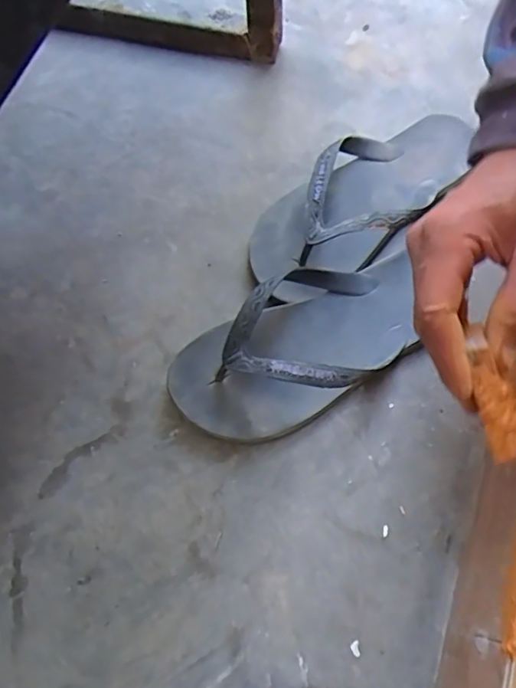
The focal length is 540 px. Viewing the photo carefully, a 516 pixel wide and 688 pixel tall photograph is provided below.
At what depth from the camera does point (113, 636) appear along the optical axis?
1.247ft

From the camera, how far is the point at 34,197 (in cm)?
53.3

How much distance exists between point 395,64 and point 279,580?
524 mm

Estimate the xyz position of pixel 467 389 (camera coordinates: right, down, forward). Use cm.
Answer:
(10.8, 2.3, 27.9)

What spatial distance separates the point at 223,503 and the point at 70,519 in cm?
11.7

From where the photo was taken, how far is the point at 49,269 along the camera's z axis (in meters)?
0.500

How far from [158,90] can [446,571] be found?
1.762 ft

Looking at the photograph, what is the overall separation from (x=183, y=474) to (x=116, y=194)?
0.284m

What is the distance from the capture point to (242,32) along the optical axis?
0.569m

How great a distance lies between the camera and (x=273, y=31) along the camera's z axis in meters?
0.548

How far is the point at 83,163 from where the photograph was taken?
0.549 metres

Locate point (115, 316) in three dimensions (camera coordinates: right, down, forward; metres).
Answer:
(-0.125, -0.024, 0.480)

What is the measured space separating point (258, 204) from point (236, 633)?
1.191 feet

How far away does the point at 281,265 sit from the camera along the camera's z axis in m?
0.476

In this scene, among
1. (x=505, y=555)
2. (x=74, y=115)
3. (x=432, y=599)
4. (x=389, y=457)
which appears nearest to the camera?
(x=505, y=555)

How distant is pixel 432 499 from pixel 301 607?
12.4 centimetres

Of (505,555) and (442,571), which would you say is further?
(442,571)

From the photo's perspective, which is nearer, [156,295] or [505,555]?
[505,555]

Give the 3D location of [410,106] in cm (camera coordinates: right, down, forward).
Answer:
(15.6, -24.3, 55.5)

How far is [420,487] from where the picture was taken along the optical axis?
40.8cm

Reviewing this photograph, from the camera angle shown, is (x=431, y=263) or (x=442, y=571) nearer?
(x=431, y=263)

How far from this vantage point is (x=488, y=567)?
1.105 feet

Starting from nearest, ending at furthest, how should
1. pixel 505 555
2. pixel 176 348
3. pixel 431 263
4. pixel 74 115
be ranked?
pixel 431 263, pixel 505 555, pixel 176 348, pixel 74 115
